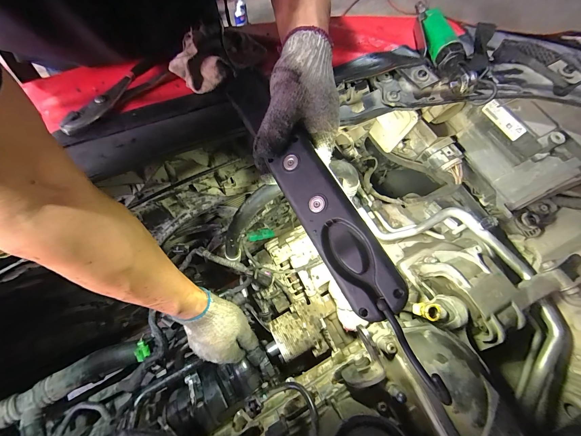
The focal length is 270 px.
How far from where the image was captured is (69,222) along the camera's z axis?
0.719 ft

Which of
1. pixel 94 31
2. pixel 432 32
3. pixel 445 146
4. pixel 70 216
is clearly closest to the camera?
pixel 70 216

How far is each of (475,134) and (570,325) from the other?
31.8cm

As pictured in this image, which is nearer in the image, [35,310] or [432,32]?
[432,32]

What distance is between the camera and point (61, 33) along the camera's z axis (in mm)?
272

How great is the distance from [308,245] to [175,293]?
0.245 meters

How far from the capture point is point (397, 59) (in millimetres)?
379

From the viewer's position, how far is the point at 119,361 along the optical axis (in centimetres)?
48.6

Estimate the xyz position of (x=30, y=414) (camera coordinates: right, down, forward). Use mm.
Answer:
(-409, 310, 420)

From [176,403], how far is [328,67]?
1.851 feet

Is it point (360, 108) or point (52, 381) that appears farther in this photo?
point (52, 381)

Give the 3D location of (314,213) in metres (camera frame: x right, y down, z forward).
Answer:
(0.021, -0.004, 0.241)

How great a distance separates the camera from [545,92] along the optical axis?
345 mm

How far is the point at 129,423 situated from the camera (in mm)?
418

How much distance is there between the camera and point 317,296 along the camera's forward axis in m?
0.463

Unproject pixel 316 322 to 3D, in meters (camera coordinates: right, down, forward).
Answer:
(0.045, 0.178, 0.456)

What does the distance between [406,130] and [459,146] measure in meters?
0.102

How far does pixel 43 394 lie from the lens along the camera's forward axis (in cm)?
43.0

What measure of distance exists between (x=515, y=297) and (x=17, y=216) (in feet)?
1.858

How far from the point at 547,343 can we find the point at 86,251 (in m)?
0.595

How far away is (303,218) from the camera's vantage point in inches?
9.68

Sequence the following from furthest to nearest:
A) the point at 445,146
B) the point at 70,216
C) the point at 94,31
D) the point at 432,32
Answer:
the point at 445,146 → the point at 432,32 → the point at 94,31 → the point at 70,216
